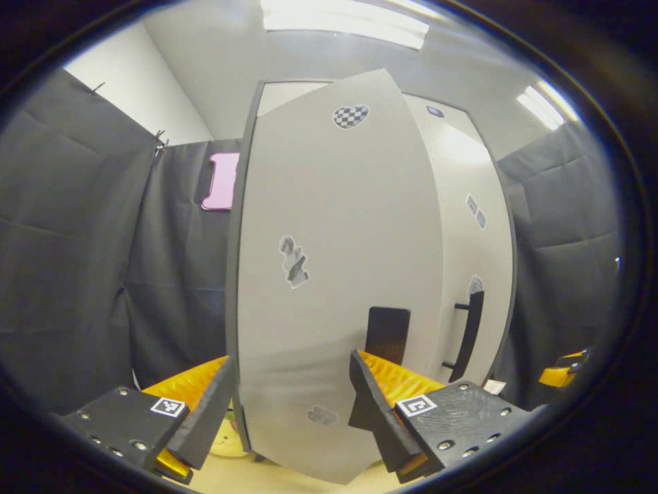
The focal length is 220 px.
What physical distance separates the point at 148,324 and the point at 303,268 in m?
0.953

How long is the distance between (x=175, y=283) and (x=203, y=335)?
0.957ft

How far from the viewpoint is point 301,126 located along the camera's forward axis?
309 millimetres

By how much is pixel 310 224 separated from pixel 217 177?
2.938 feet

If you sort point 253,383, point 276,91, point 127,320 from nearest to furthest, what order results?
1. point 253,383
2. point 276,91
3. point 127,320

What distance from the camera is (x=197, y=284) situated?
80.3 cm

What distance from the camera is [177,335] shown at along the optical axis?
0.727 meters

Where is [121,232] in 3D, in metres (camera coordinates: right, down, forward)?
(-0.932, -0.084, 0.660)

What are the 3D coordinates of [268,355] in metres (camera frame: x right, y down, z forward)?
(-0.082, 0.178, 0.272)

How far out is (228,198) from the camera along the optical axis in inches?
35.80

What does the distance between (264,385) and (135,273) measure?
2.987ft

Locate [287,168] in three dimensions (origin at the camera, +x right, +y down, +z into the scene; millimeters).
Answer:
(-59, -134, 305)

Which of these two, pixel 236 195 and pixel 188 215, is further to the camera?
pixel 188 215

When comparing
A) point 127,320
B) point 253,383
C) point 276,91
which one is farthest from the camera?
point 127,320

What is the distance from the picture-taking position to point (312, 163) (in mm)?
287

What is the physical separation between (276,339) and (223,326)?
68.3 cm

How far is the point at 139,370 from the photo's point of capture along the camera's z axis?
1.936ft

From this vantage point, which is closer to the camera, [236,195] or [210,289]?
[236,195]

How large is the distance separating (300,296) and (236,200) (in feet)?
0.694

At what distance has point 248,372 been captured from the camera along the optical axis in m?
0.282

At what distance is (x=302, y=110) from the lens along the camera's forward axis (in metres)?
0.315

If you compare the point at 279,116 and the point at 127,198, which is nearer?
the point at 279,116

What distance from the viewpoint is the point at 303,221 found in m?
0.279
